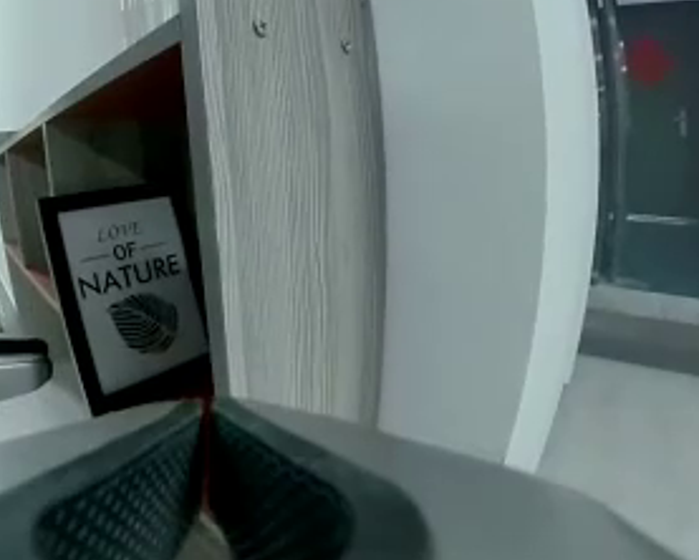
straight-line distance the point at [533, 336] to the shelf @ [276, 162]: 0.169 m
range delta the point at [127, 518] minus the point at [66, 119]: -0.182 m
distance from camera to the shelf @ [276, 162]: 0.156 m
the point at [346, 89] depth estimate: 0.191 m
